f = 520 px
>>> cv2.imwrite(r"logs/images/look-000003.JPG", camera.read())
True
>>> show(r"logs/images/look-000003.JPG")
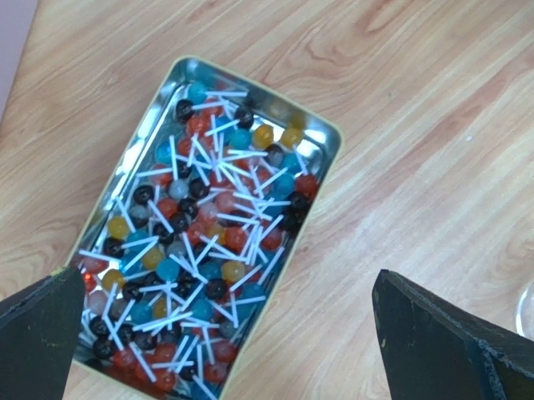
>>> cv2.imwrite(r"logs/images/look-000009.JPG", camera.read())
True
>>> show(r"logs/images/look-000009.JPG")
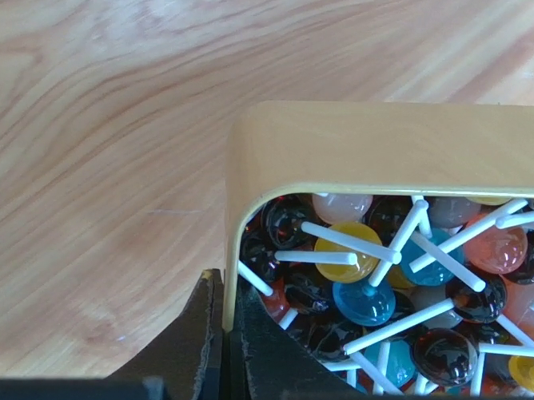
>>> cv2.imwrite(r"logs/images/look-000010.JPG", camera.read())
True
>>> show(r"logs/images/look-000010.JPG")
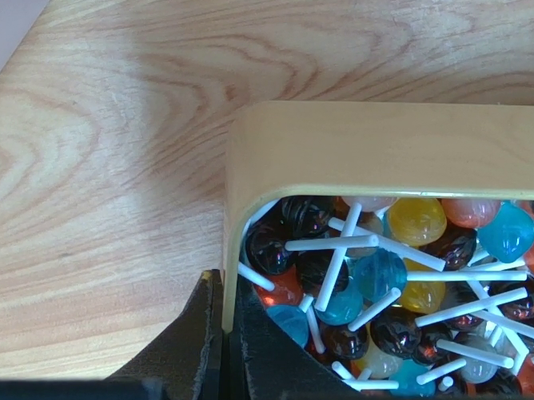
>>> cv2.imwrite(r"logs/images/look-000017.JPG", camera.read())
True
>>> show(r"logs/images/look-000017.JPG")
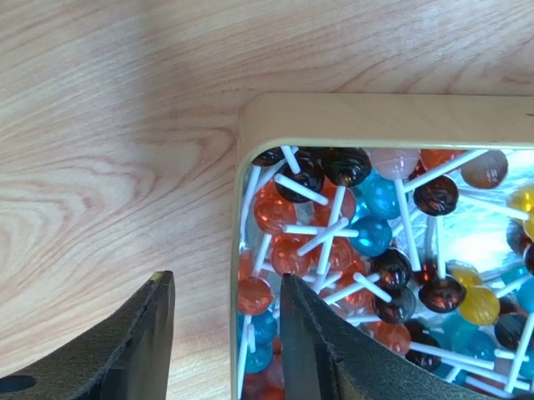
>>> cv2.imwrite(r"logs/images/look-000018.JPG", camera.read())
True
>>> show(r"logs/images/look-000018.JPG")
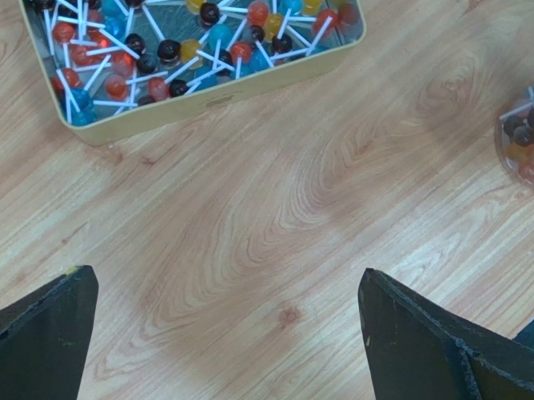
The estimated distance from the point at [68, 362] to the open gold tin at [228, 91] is 22.7 cm.
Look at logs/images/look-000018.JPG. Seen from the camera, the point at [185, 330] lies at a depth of 34.2 cm.
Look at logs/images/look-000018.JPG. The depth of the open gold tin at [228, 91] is 32.0 cm.
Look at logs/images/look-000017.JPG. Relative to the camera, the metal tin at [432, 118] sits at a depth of 14.2 cm.
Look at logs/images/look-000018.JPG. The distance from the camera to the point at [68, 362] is 12.0 cm.
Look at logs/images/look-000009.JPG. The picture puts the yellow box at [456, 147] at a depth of 12.4 cm.
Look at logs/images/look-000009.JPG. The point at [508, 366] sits 15.8 cm from the camera.
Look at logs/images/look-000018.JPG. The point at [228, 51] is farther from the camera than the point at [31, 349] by 24.9 cm.
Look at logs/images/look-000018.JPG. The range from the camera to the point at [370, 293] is 14.2 cm.
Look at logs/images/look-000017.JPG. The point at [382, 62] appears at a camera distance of 16.6 cm.
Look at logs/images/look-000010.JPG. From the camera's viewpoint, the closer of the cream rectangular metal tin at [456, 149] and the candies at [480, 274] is the cream rectangular metal tin.
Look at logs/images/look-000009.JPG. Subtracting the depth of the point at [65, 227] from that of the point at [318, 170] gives -5.8 cm.
